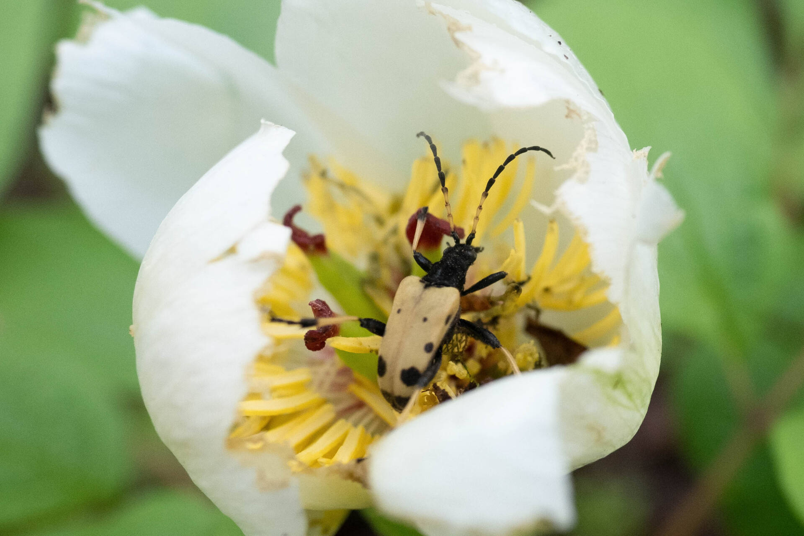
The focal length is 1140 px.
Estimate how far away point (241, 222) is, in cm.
10.8
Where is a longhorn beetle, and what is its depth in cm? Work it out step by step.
Pixel: (427, 305)
Edges: (386, 399), (521, 148)
Apparent size = √((521 − 386)² + (399 − 148)²) = 285 px
True size ≈ 3.0 cm
Distance from the camera = focal length × true size / apparent size = 1140 × 3.0 / 285 = 12.0 cm
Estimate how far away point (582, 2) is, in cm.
16.1
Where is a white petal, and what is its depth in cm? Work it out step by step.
Pixel: (158, 117)
Edges: (47, 158), (276, 73)
Apparent size = √((276 − 47)² + (158 − 73)²) = 244 px
True size ≈ 3.0 cm
Distance from the camera = focal length × true size / apparent size = 1140 × 3.0 / 244 = 14.0 cm
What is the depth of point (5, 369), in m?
0.151
